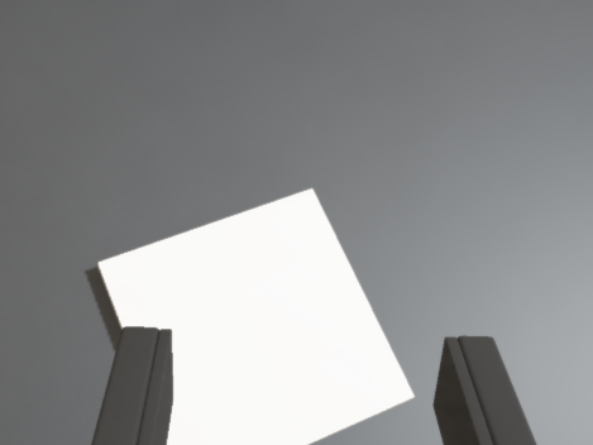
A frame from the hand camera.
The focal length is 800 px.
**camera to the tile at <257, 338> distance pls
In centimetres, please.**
About 21.3 centimetres from the camera.

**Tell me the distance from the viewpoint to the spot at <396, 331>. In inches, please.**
The depth is 8.9 inches.

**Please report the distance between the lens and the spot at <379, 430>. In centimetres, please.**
21.5 centimetres, roughly.

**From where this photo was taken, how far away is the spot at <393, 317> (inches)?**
9.0 inches or so.

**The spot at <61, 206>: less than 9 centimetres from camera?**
no

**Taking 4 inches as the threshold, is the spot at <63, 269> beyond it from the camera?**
yes

